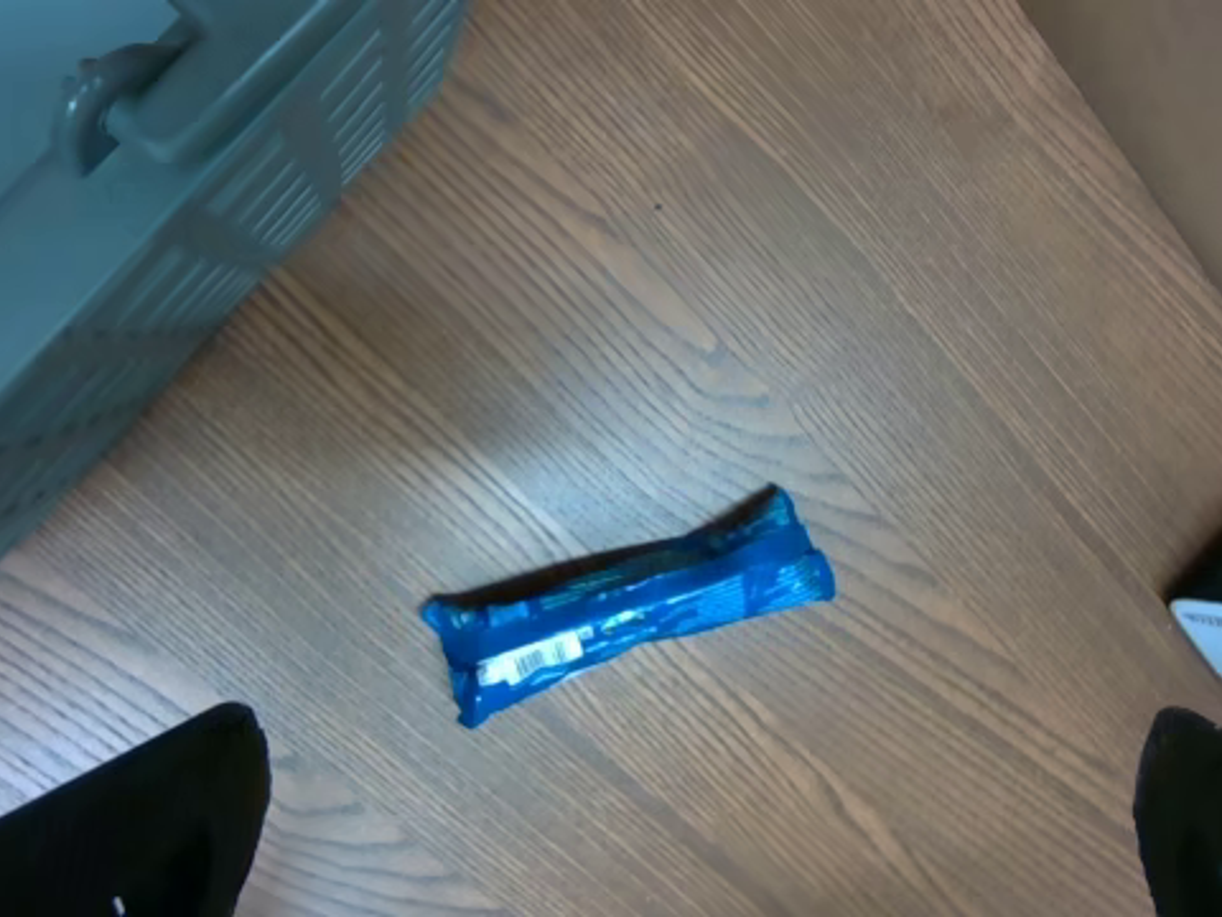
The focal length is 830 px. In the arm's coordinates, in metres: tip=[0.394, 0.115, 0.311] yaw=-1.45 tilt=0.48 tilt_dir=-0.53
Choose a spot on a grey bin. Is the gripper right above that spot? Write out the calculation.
Grey bin: at (62, 276)
Going straight down, the gripper lands at: (492, 476)
Gap right in the image ≈ -0.097 m
Gap up in the image ≈ 0.063 m
Image right, in the arm's axes = (cos(yaw), sin(yaw)) = (cos(-1.45), sin(-1.45)) = (0.121, -0.993)
Image up, in the arm's axes = (-sin(yaw), cos(yaw)) = (0.993, 0.121)
Move = gap right × image right + gap up × image up = -0.097 × (0.121, -0.993) + 0.063 × (0.993, 0.121) = (0.051, 0.104) m
New position = tip + move = (0.394, 0.115) + (0.051, 0.104) = (0.445, 0.219) m
Length of the move = √(0.051² + 0.104²) = 0.116 m
Lined up (within 0.02 m)? 0.116 ≥ 0.02, so no
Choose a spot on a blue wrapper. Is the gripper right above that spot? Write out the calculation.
Blue wrapper: at (714, 576)
Going straight down, the gripper lands at: (492, 476)
Gap right in the image ≈ 0.101 m
Gap up in the image ≈ -0.048 m
Image right, in the arm's axes = (cos(yaw), sin(yaw)) = (cos(-1.45), sin(-1.45)) = (0.121, -0.993)
Image up, in the arm's axes = (-sin(yaw), cos(yaw)) = (0.993, 0.121)
Move = gap right × image right + gap up × image up = 0.101 × (0.121, -0.993) + (-0.048) × (0.993, 0.121) = (-0.035, -0.106) m
New position = tip + move = (0.394, 0.115) + (-0.035, -0.106) = (0.359, 0.009) m
Length of the move = √((-0.035)² + (-0.106)²) = 0.112 m
Lined up (within 0.02 m)? 0.112 ≥ 0.02, so no
